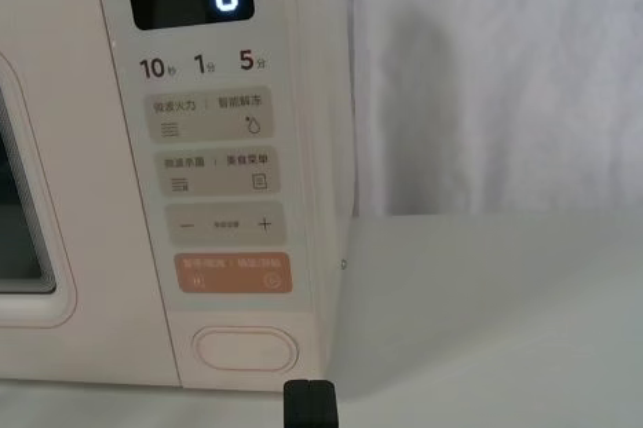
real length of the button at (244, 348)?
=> 5.5 centimetres
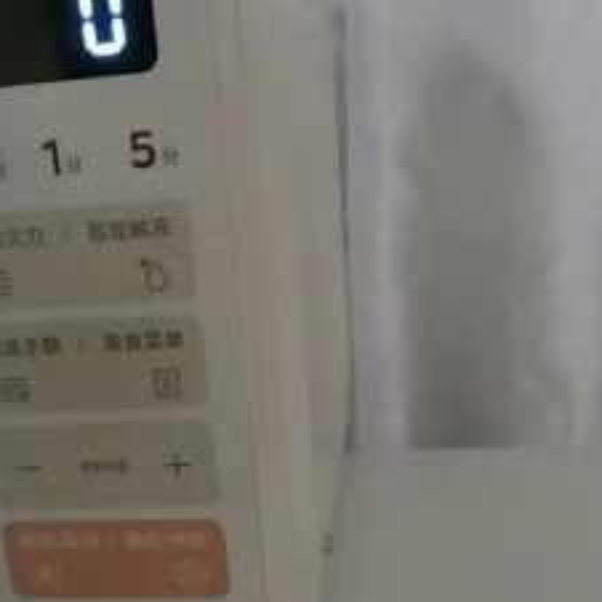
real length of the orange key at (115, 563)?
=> 5.8 centimetres
